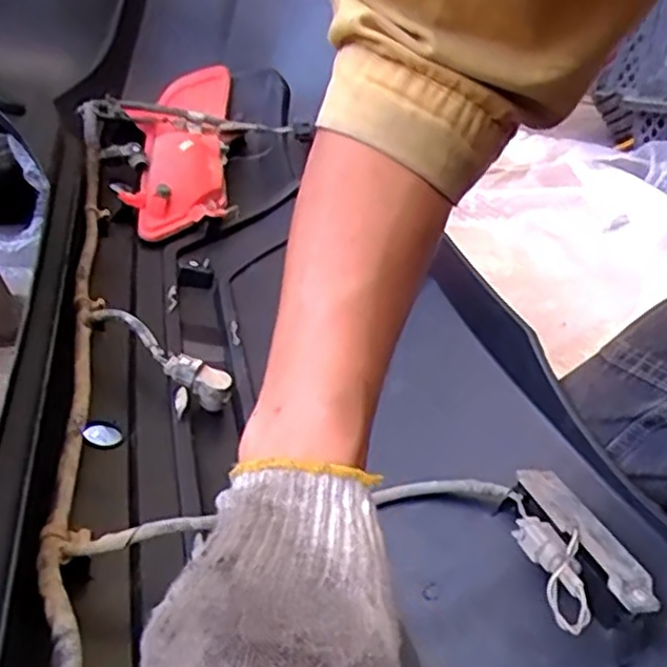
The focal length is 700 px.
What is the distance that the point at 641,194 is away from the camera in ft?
3.623

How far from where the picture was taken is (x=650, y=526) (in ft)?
1.192

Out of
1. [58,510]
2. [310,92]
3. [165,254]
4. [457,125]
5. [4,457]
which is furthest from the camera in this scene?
[310,92]

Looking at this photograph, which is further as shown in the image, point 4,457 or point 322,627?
point 4,457

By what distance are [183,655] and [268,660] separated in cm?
2.8

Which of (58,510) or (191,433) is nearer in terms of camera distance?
(58,510)

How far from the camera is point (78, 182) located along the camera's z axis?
70.8cm

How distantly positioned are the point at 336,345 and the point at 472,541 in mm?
192

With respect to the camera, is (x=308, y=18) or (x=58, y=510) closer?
(x=58, y=510)

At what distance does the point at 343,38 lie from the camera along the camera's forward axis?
1.146ft

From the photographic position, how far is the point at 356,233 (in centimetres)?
30.9

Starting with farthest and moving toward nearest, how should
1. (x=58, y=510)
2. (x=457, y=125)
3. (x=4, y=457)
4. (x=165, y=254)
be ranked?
(x=165, y=254) > (x=58, y=510) > (x=4, y=457) > (x=457, y=125)

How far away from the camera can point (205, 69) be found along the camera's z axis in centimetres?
92.2

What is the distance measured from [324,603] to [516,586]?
0.192 metres

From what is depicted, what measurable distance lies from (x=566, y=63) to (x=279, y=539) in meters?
0.243

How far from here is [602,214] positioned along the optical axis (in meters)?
1.085

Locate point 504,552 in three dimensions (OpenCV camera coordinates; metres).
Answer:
(0.097, 0.125, 0.397)

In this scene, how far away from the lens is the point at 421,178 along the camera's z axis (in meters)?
0.322

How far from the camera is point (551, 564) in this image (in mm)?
355

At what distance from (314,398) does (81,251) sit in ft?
1.568

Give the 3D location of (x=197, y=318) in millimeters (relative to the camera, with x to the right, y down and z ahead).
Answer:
(-135, -15, 689)

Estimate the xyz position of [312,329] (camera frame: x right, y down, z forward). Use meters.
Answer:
(-0.009, -0.002, 0.293)
